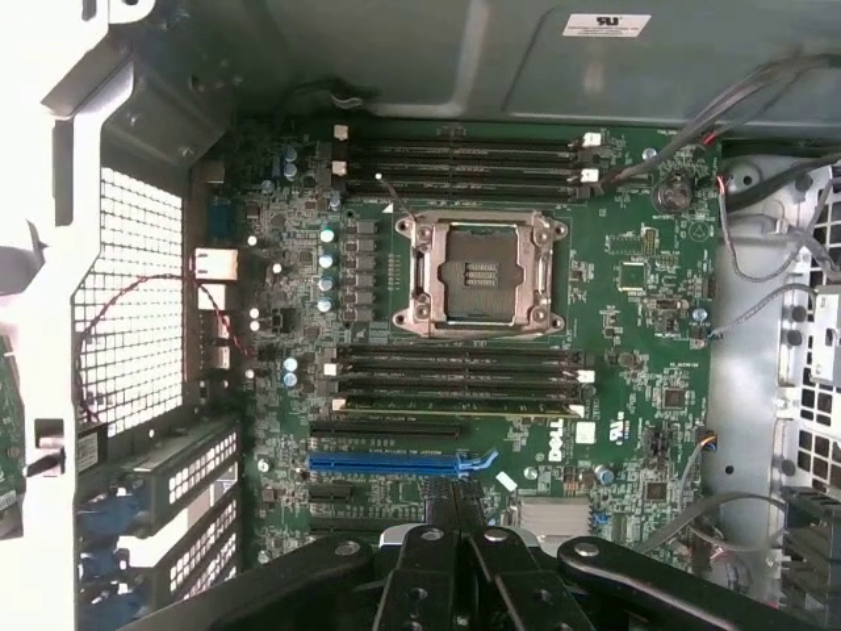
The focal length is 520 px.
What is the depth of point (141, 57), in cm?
18.3
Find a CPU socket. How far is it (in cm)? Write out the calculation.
Position in the image: (480, 270)
Endpoints: (410, 273), (551, 277)
Size in the image = √((551 - 410)² + (277 - 273)²) = 141 px
Real size ≈ 8.4 cm
Depth = focal length · real size / size in the image = 520 · 8.4 / 141 = 31.0 cm
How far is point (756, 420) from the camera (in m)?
0.337
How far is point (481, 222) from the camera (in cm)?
31.1
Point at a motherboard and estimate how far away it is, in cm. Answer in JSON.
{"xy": [465, 309], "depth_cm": 31.5}
